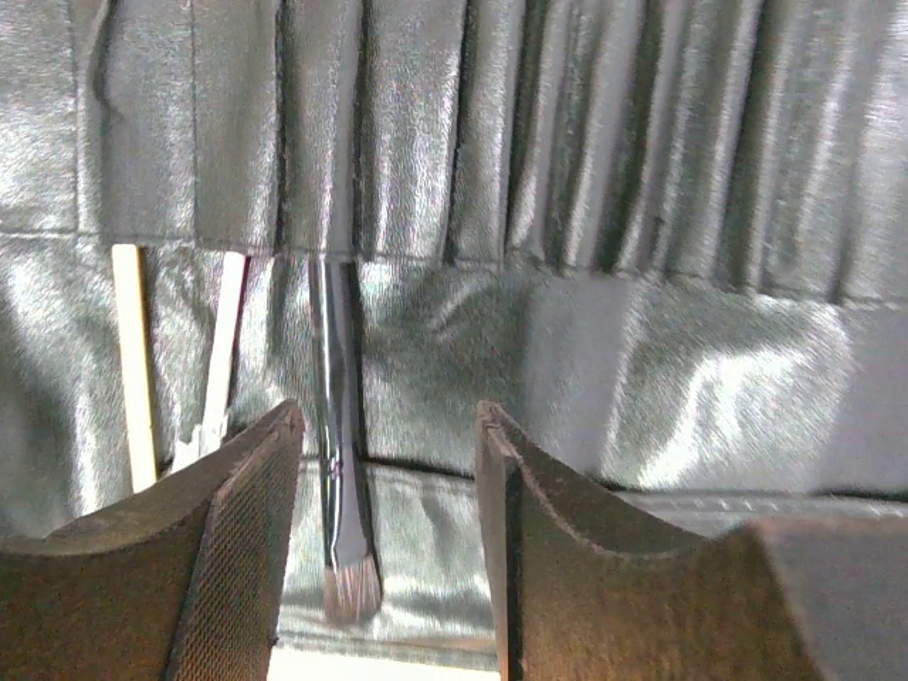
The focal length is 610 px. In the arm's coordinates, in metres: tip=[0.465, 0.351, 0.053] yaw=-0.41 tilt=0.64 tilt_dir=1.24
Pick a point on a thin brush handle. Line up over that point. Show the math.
Thin brush handle: pixel (338, 382)
Spot straight below the gripper: (400, 383)
Gap right in the picture: about -0.017 m
Gap up in the picture: about 0.000 m
Picture right, in the arm's axes = (cos(yaw), sin(yaw)) = (cos(-0.41), sin(-0.41)) = (0.917, -0.399)
Picture up, in the arm's axes = (-sin(yaw), cos(yaw)) = (0.399, 0.917)
Move = gap right * picture right + gap up * picture up = -0.017 * (0.917, -0.399) + 0.000 * (0.399, 0.917) = (-0.016, 0.007) m
New position = tip + move = (0.465, 0.351) + (-0.016, 0.007) = (0.449, 0.358) m
Distance to move = sqrt((-0.016)^2 + 0.007^2) = 0.017 m
Lined up to begin with (within 0.02 m)? 0.017 < 0.02, so yes
